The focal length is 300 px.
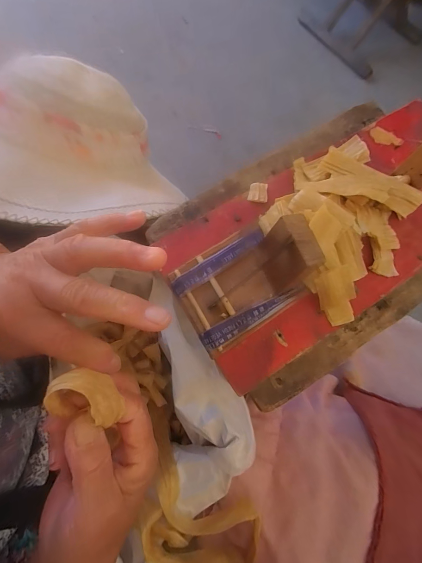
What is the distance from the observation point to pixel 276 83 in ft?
3.221

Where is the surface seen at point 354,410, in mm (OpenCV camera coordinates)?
(275, 247, 570)

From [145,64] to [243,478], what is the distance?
3.825 feet

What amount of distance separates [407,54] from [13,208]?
4.429 feet

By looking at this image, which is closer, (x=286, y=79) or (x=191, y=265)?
(x=191, y=265)

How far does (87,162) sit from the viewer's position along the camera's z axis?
335 millimetres

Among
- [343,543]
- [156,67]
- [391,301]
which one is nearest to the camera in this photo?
[391,301]

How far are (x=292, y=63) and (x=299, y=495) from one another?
1.171 m

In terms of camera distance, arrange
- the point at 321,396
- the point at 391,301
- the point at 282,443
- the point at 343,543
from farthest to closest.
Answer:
the point at 321,396 → the point at 282,443 → the point at 343,543 → the point at 391,301

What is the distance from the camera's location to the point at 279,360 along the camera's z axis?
27.6cm

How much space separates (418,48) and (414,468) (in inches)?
50.86

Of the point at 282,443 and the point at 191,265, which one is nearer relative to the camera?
the point at 191,265

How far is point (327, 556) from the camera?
0.376m

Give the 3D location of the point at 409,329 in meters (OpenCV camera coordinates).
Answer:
(0.463, 0.113, 0.693)

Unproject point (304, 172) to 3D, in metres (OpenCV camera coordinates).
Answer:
(0.102, -0.120, 0.326)

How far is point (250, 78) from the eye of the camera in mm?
980

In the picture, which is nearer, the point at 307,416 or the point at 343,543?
the point at 343,543

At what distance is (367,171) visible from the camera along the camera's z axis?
0.306m

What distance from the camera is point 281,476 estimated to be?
1.433 ft

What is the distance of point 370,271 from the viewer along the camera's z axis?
0.987 ft

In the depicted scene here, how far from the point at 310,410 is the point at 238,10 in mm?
1250

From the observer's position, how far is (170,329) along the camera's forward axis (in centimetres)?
34.9

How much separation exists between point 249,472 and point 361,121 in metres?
0.506
